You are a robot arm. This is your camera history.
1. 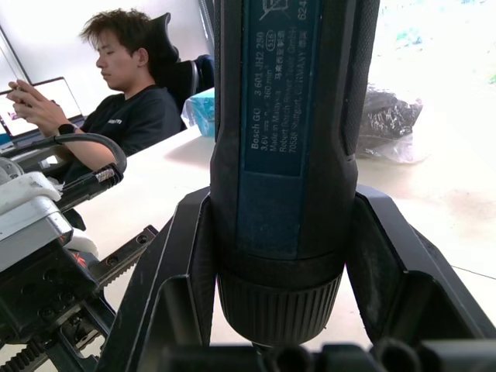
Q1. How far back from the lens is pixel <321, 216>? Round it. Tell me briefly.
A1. From the lens, pixel <321, 216> is about 3 in away.

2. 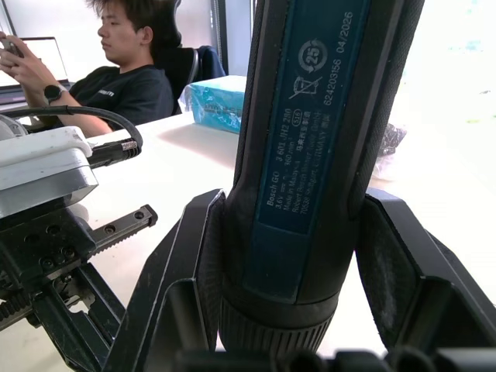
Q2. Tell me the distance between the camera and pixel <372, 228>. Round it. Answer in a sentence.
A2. From the viewpoint of this photo, pixel <372, 228> is 3 in away.

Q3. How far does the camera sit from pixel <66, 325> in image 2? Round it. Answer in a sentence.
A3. By my estimate, pixel <66, 325> in image 2 is 5 in from the camera.

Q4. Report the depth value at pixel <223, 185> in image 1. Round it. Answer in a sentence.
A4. Seen from the camera, pixel <223, 185> in image 1 lies at a depth of 3 in.

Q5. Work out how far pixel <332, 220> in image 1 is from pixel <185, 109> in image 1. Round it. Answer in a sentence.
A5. The 3D distance between pixel <332, 220> in image 1 and pixel <185, 109> in image 1 comes to 26 in.

